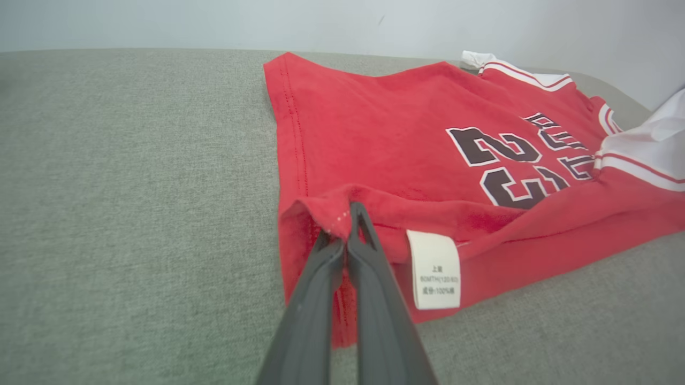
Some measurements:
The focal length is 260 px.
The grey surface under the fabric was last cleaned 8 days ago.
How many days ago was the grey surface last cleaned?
It was last cleaned 8 days ago.
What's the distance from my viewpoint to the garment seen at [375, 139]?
It's 19.8 cm away.
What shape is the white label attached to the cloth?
Roughly rectangular
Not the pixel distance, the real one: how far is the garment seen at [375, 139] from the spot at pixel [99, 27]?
It comes to 46.8 cm.
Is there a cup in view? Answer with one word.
No
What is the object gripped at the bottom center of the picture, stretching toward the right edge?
It is a red sports jersey with white trim.
